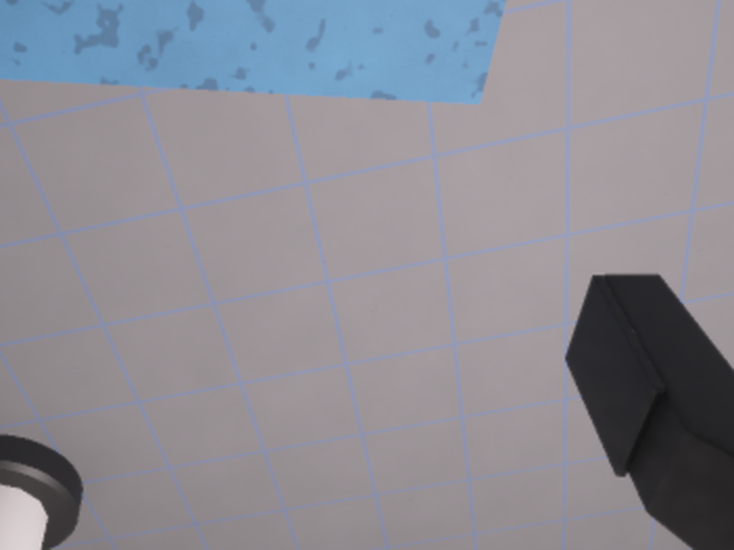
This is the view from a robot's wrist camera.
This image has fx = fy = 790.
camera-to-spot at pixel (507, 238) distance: 377 mm
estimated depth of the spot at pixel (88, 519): 466 mm
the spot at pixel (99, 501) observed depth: 457 mm
